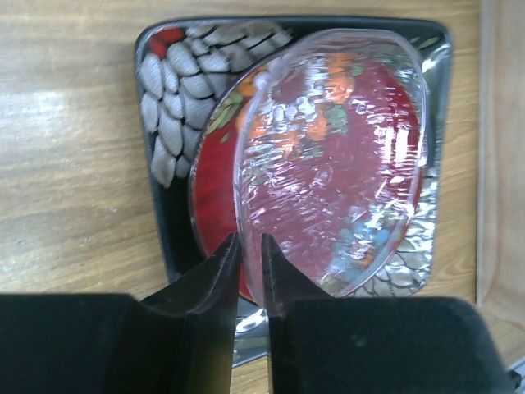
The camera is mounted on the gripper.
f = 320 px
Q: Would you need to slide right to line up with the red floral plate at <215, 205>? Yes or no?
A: No
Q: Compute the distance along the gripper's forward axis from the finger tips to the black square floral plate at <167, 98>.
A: Around 0.05m
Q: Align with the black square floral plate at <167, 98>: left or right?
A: Left
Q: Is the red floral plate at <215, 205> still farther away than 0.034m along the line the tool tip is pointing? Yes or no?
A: No
